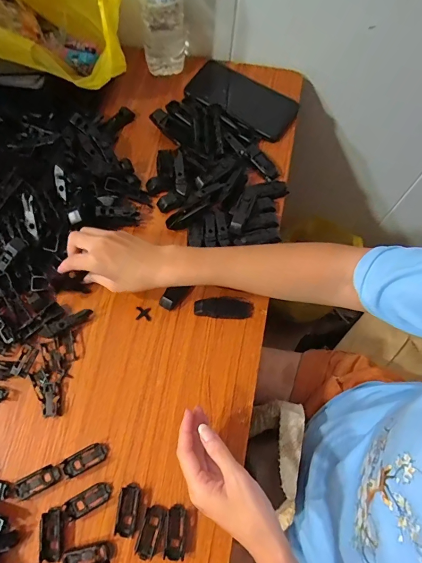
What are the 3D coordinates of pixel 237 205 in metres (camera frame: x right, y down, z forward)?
(0.033, -0.096, 0.492)

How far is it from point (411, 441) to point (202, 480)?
172 millimetres

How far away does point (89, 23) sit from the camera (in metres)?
0.533

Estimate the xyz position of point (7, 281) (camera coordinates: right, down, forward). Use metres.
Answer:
(-0.249, 0.002, 0.427)

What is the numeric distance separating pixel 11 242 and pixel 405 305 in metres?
0.423

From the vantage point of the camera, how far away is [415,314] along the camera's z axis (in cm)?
31.8

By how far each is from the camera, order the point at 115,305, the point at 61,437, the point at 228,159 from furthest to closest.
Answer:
the point at 228,159
the point at 115,305
the point at 61,437

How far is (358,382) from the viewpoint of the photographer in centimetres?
55.5

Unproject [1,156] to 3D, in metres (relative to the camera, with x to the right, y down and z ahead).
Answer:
(-0.285, -0.166, 0.490)

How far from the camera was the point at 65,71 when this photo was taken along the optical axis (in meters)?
0.513

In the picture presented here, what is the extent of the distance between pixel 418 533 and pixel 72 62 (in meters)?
0.684

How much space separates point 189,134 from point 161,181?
0.269 ft

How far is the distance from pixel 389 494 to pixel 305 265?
211mm

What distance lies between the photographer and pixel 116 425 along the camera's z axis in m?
0.396

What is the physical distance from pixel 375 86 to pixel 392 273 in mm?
270

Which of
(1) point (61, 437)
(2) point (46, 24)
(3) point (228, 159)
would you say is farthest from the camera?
(2) point (46, 24)

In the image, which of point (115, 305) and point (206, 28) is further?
point (206, 28)

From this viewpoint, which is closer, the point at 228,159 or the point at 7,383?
the point at 7,383

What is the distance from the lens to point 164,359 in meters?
0.428

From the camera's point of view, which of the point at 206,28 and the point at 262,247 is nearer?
the point at 262,247

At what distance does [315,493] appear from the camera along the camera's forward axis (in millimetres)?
430

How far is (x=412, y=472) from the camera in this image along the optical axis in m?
0.267

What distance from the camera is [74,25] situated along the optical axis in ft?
1.788
